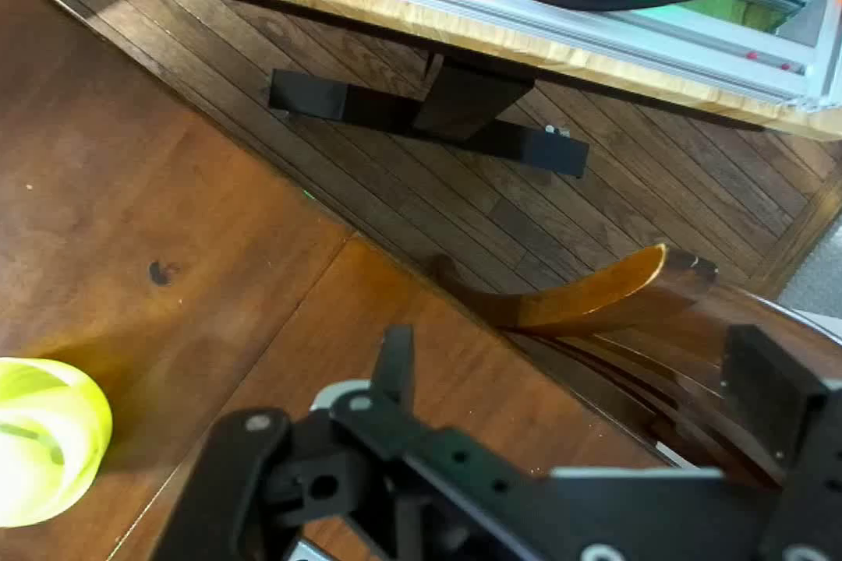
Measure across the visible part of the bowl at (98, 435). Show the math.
Physical span ≈ 11.0 cm
Opposite edges: (35, 358), (35, 523)
Apparent span = 523 - 358 = 165 px
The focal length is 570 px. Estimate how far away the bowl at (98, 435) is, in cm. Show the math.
Distance = focal length × physical span / apparent span = 570 × 11.0 / 165 = 38.0 cm
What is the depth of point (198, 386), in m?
0.46
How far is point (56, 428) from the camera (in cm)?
38.5
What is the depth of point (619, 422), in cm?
55.9
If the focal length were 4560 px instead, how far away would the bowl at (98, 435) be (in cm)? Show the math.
Distance = focal length × physical span / apparent span = 4560 × 11.0 / 165 = 304.0 cm
